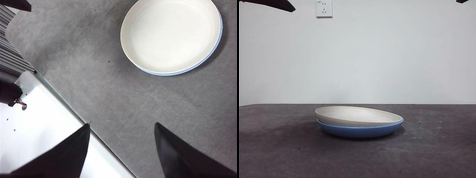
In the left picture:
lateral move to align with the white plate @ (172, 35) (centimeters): right 11
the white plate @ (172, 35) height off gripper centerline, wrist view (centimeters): up 5
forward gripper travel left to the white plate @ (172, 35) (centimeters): 28
